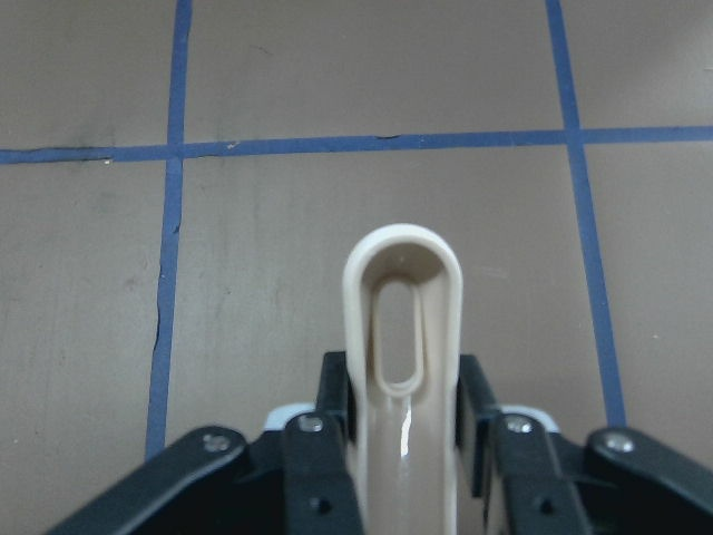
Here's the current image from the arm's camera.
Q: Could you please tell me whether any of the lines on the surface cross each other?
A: Yes, they do.
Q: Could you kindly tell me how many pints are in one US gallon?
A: Eight pints
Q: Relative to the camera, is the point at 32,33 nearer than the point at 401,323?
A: No.
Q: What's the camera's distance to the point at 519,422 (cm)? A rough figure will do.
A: 11
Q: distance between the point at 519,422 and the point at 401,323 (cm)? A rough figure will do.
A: 17
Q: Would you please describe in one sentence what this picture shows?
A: A black two-fingered gripper holds a glossy off-white piece with a rounded end and an elongated opening, above a greyish-brown surface marked with blue lines.
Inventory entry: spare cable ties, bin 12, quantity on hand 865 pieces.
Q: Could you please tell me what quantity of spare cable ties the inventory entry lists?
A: The entry lists 865 pieces.
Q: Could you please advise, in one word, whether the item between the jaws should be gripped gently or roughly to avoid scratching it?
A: Gently
